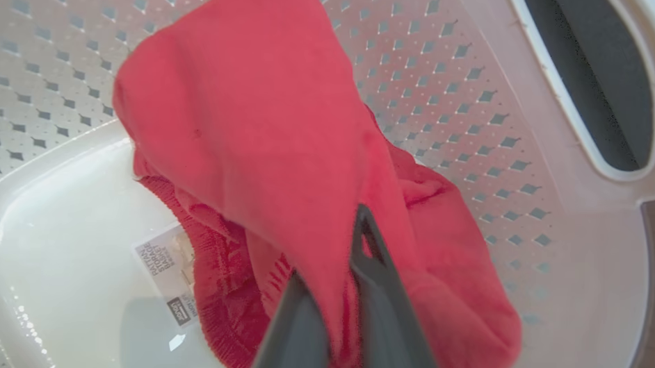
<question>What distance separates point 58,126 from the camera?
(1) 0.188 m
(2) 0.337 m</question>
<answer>1</answer>
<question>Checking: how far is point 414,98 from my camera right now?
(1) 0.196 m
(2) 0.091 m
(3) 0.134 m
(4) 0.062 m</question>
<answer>1</answer>
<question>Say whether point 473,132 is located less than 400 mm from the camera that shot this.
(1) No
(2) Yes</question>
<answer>2</answer>
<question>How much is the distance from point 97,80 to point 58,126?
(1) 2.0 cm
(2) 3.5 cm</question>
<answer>2</answer>
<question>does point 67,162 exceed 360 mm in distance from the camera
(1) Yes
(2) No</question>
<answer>2</answer>
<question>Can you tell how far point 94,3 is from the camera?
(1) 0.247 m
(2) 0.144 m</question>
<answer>2</answer>
